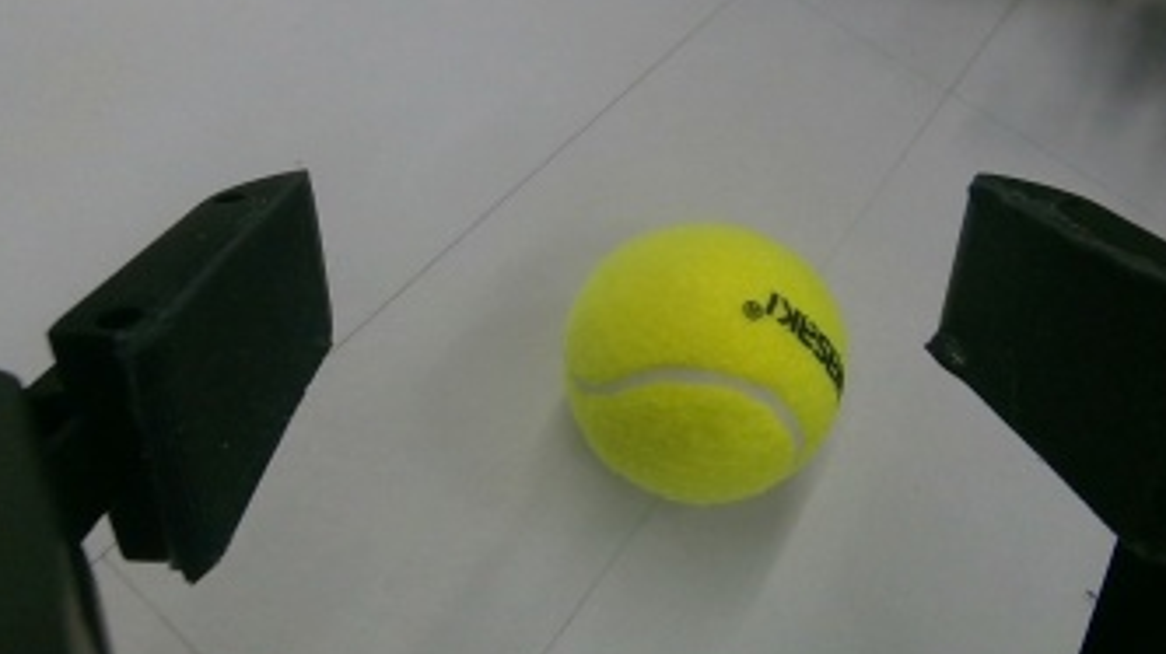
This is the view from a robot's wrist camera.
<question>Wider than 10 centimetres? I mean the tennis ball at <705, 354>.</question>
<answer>nope</answer>
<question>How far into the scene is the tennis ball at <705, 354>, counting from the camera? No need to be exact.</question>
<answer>15 centimetres</answer>
